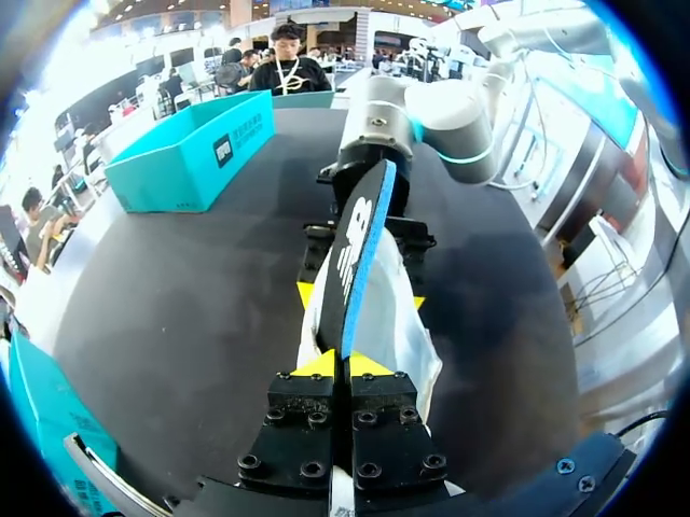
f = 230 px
The camera is separated from the surface at (231, 181) by 40.3 centimetres.
The camera is separated from the surface at (453, 92) by 20.1 centimetres.
The camera is separated from the surface at (179, 365) by 19.4 centimetres.
The camera is separated from the surface at (259, 282) by 26.8 centimetres.
The camera is separated from the surface at (404, 379) by 8.3 centimetres.
The camera is separated from the surface at (385, 197) by 10.5 centimetres.
The segment joining the surface at (388, 400) and the surface at (385, 197) has a length of 8.9 centimetres.
In camera coordinates, the surface at (388, 400) has a depth of 7.3 centimetres.
